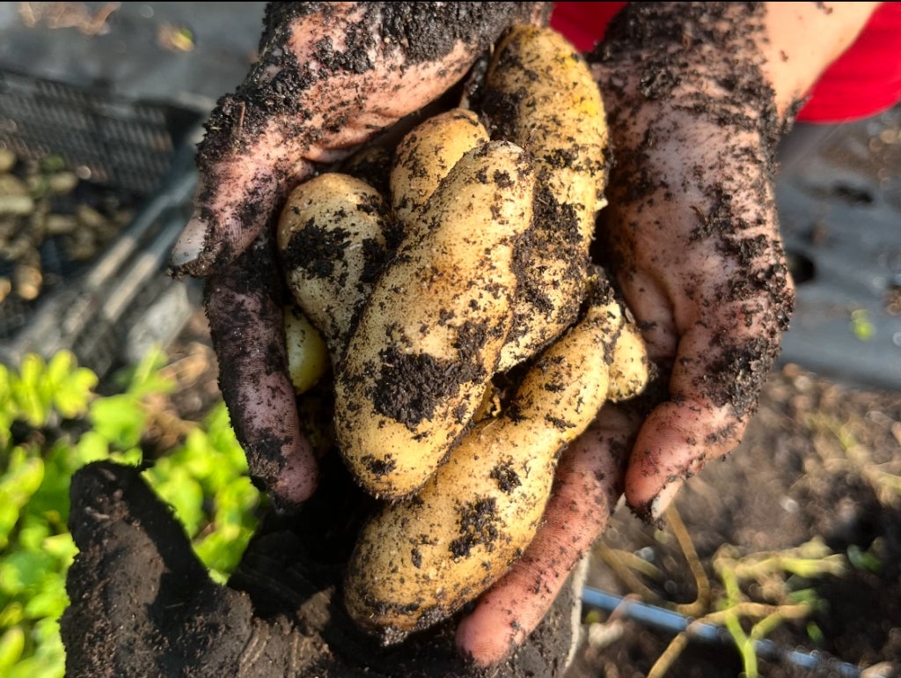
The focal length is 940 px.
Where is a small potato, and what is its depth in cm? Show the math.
Pixel: (435, 326)
Endpoints: (368, 490), (505, 142)
Size in pixels = √((505 − 368)² + (490 − 142)²) = 374 px
Physical size ≈ 8.3 cm
Distance = focal length × physical size / size in pixels = 940 × 8.3 / 374 = 20.9 cm
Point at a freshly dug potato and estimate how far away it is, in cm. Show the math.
Pixel: (483, 490)
Endpoints: (369, 628), (621, 311)
Size in pixels = √((621 − 369)² + (628 − 311)²) = 405 px
Physical size ≈ 9.6 cm
Distance = focal length × physical size / size in pixels = 940 × 9.6 / 405 = 22.3 cm
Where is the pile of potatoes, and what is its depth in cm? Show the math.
Pixel: (463, 328)
Endpoints: (405, 635), (517, 31)
Size in pixels = √((517 − 405)² + (635 − 31)²) = 614 px
Physical size ≈ 14.7 cm
Distance = focal length × physical size / size in pixels = 940 × 14.7 / 614 = 22.5 cm
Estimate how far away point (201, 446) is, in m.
0.322
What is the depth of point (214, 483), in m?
0.321
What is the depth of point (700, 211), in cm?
25.7
